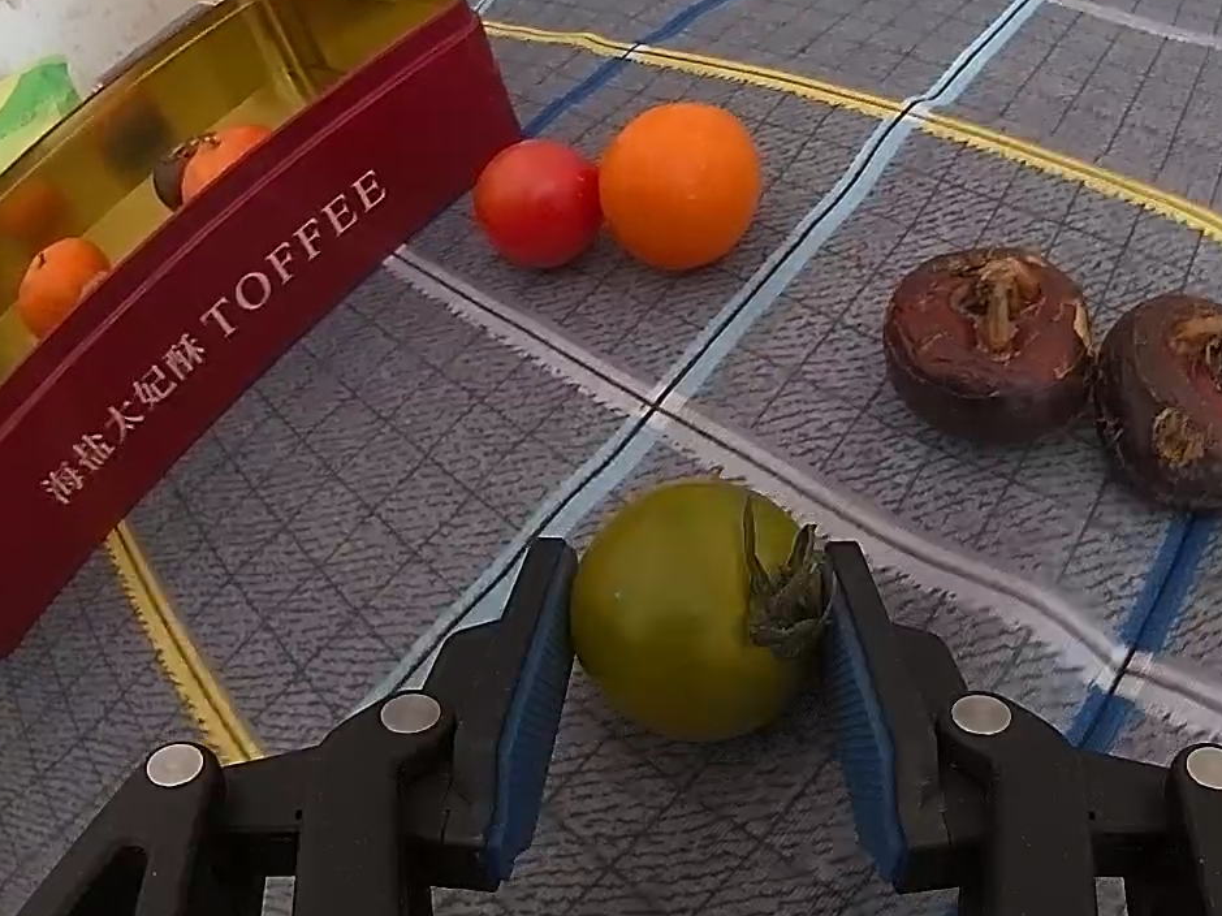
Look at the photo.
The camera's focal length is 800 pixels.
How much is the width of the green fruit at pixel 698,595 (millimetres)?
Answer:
Approximately 34 millimetres
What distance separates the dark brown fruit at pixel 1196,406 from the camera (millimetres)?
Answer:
Approximately 114 millimetres
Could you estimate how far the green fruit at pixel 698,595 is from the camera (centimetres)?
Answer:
Approximately 10.1 centimetres
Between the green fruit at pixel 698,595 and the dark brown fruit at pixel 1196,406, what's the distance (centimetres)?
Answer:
Approximately 8.7 centimetres
